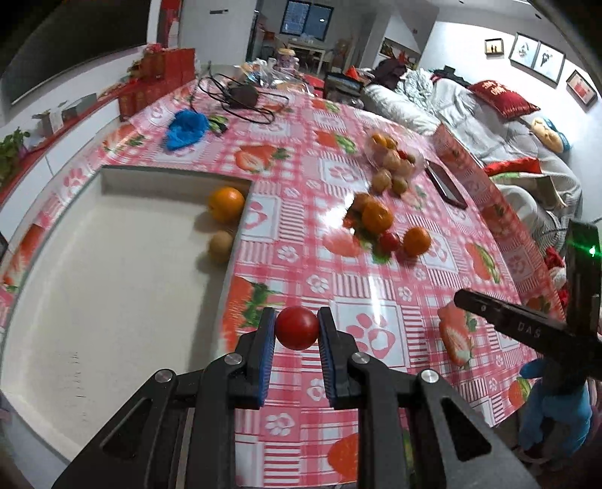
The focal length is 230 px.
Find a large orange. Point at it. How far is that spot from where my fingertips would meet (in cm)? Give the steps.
Where the fingertips would meet: at (294, 316), depth ≈ 13.1 cm
Large orange: at (377, 218), depth ≈ 24.4 cm
Ahead = object depth − fingertip depth = 24.4 − 13.1 = 11.3 cm
Right of the fingertips ≈ 9.1 cm
Down from the fingertips ≈ -7.7 cm
Distance = √(ahead² + right² + down²) = √(11.3² + 9.1² + (-7.7)²) = 16.4 cm
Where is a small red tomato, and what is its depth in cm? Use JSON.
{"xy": [297, 326], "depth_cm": 10.2}
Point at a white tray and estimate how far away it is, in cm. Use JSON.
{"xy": [120, 299], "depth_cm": 15.2}
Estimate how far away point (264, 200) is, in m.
0.258
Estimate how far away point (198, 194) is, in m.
0.230
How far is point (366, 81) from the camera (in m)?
1.841
